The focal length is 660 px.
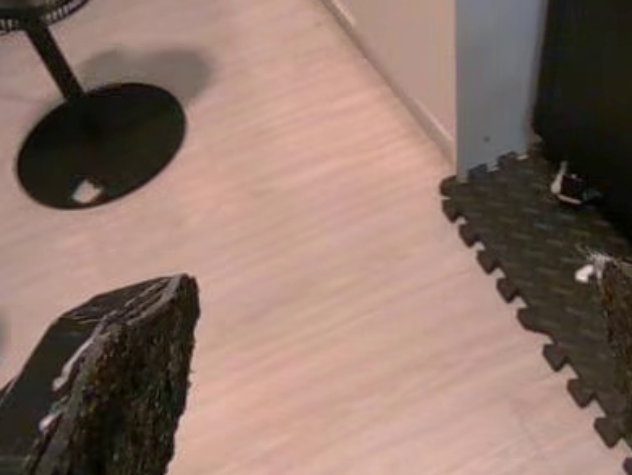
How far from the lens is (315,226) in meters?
1.004

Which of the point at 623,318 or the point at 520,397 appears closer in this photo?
the point at 623,318

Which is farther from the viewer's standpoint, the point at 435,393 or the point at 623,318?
the point at 435,393

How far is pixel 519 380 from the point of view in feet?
2.656

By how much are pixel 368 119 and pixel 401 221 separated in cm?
22.6

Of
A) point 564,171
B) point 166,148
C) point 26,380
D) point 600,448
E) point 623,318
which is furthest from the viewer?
point 166,148

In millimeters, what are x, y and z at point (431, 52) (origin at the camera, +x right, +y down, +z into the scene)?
(157, -250, 889)

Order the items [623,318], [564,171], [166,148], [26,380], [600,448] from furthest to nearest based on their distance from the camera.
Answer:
[166,148] > [564,171] > [600,448] > [623,318] > [26,380]

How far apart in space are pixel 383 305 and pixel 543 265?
220 millimetres

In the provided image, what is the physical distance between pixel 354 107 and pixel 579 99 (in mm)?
411

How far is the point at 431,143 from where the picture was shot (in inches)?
41.24

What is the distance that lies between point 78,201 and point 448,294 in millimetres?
634

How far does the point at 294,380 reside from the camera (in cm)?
86.6

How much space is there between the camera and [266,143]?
112.7 centimetres

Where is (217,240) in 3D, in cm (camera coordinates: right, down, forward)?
(-14.9, 0.4, 102.1)

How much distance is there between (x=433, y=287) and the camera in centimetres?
90.4

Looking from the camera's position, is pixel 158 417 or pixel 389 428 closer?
pixel 158 417

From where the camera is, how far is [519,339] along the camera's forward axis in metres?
0.840

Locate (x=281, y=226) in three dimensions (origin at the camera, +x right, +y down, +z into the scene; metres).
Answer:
(-0.053, -0.018, 1.016)

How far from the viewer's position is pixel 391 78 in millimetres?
1101

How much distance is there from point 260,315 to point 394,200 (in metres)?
0.267

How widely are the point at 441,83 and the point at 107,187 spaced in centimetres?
58.3

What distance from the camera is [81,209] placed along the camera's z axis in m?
1.117
